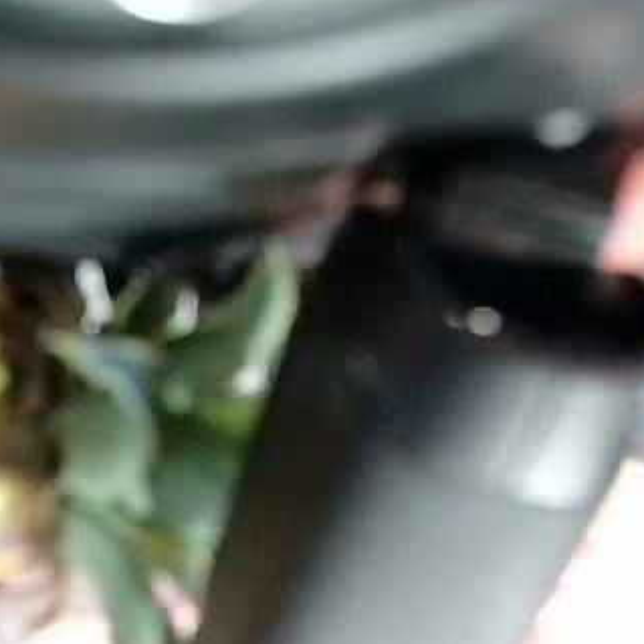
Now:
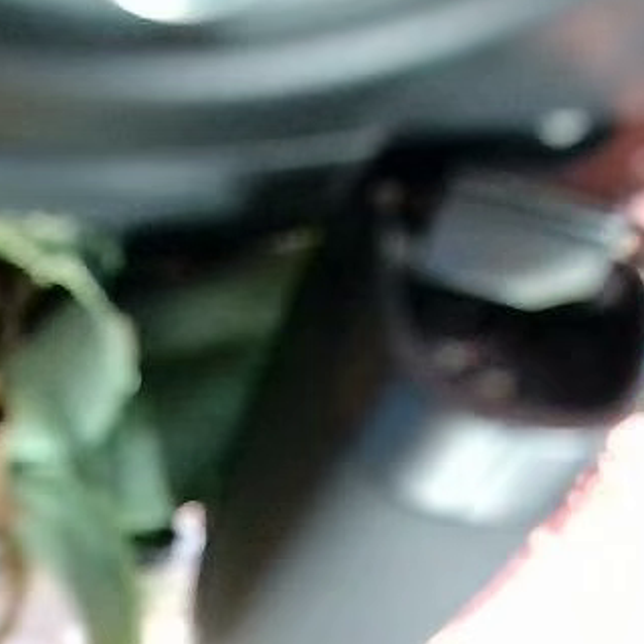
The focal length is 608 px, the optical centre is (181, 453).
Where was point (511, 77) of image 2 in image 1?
on the gripper
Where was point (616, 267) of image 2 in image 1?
on the gripper
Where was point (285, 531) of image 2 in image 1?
on the gripper
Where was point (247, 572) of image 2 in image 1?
on the gripper
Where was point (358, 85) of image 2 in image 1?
on the gripper
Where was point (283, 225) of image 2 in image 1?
on the gripper
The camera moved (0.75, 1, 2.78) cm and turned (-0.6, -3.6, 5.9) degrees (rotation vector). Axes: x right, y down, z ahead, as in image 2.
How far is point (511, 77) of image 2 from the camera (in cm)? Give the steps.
Same point in image 1: it moves with the camera, so can't triangulate
Depth by eye ≈ 4.3 cm
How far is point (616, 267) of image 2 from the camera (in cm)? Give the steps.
Same point in image 1: it moves with the camera, so can't triangulate
Depth by eye ≈ 5.1 cm
